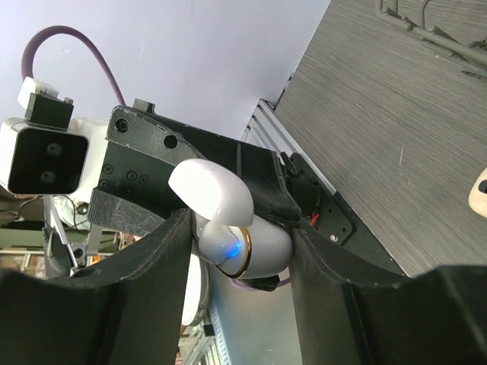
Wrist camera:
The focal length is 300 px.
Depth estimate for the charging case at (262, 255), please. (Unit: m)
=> From where the picture was taken, the charging case at (262, 255) is about 0.108 meters away.
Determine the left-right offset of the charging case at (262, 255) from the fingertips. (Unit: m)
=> The TCP must translate sideways to align with the charging case at (262, 255), by 0.010 meters to the right.
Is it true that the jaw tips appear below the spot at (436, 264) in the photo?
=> No.
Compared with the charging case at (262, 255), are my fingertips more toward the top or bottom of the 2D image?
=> The fingertips are nearer the top of the 2D image than the charging case at (262, 255).
